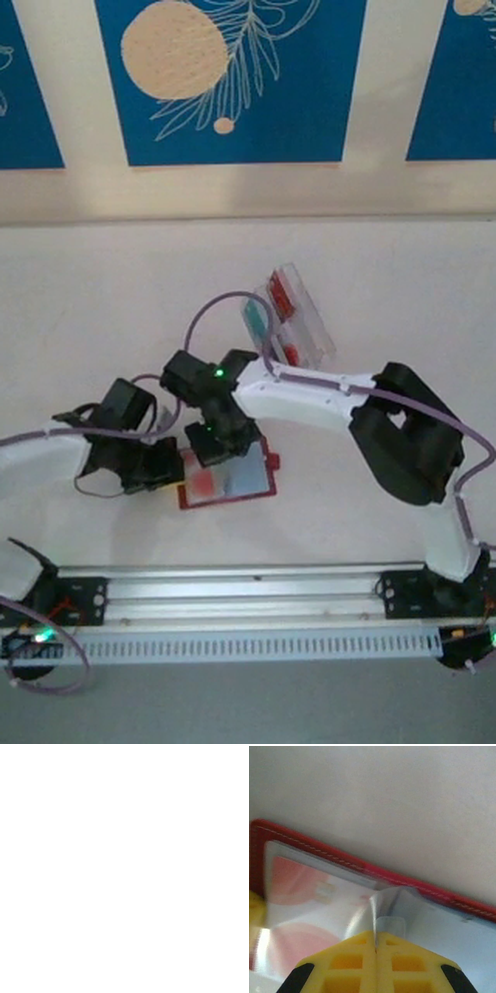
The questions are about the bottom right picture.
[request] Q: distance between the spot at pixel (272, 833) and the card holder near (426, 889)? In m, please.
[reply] The spot at pixel (272, 833) and the card holder near (426, 889) sit about 0.081m from each other.
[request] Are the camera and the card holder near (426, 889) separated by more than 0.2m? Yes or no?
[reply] no
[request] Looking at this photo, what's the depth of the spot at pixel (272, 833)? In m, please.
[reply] The distance from the camera to the spot at pixel (272, 833) is 0.100m.
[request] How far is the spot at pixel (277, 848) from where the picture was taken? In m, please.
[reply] The camera sees the spot at pixel (277, 848) at a depth of 0.102m.
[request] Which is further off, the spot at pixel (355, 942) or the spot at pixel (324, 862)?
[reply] Of the pair the spot at pixel (355, 942) and the spot at pixel (324, 862), the one farther out is the spot at pixel (324, 862).
